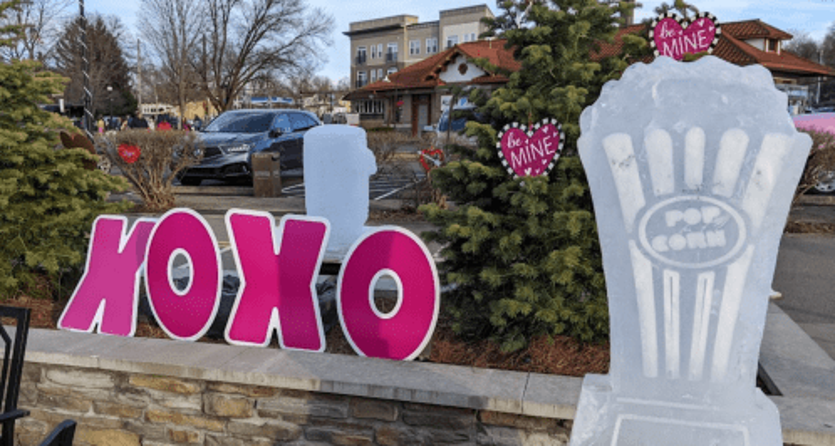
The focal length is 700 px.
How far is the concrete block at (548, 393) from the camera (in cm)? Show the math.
Endpoints: (522, 395), (579, 395)
Physical size ≈ 28.2 cm
Apparent size = 579 − 522 = 57 px
Distance from the camera = focal length × physical size / apparent size = 700 × 28.2 / 57 = 346.3 cm
